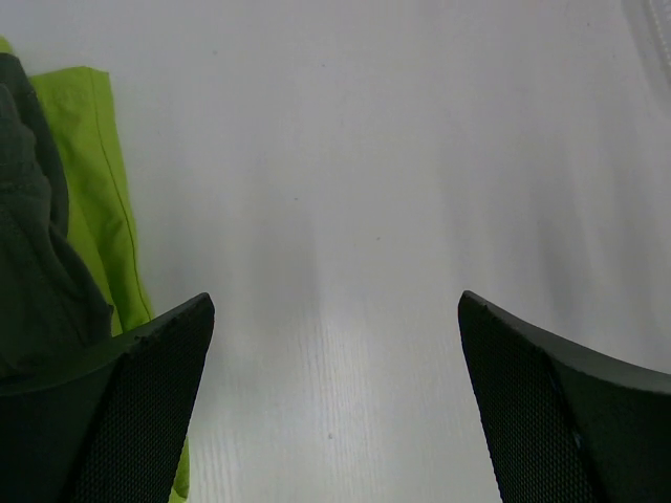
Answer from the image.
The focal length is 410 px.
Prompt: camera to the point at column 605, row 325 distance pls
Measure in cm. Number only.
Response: 38.3

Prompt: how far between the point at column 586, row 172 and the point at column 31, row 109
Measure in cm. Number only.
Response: 45.7

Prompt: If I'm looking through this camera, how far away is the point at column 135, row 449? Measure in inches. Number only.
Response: 3.7

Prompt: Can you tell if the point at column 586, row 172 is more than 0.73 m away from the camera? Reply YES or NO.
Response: NO

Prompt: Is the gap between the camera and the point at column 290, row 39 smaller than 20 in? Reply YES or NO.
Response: YES

